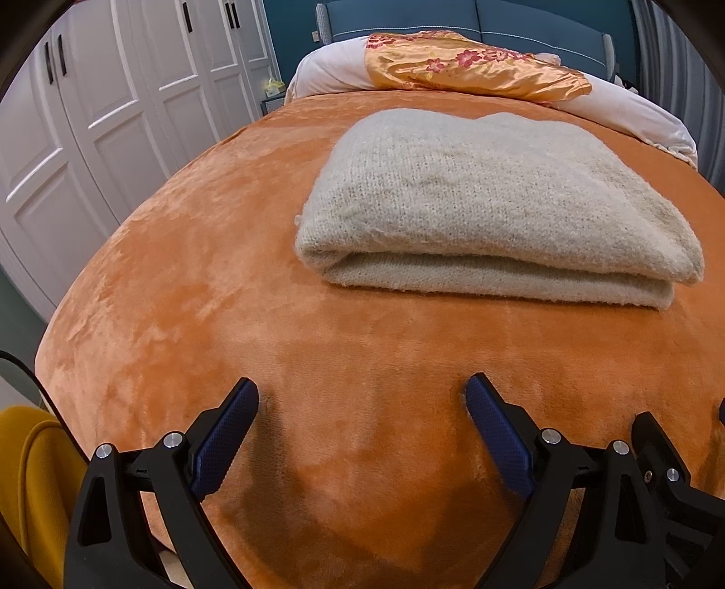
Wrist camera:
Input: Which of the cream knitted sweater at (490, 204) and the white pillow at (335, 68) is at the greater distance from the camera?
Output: the white pillow
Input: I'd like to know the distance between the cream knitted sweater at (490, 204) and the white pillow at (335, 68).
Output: 1.000 m
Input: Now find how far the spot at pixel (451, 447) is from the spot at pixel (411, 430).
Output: 0.017 m
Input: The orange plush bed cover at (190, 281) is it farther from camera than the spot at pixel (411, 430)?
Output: yes
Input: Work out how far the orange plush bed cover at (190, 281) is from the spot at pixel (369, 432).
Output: 0.164 m
